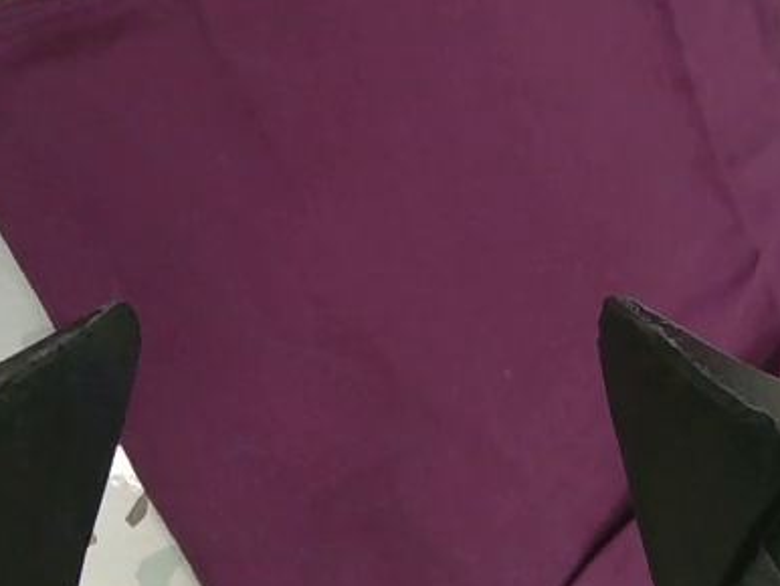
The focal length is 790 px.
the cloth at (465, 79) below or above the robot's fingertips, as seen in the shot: Above.
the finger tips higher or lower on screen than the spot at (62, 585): Higher.
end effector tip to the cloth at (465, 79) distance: 173 mm.
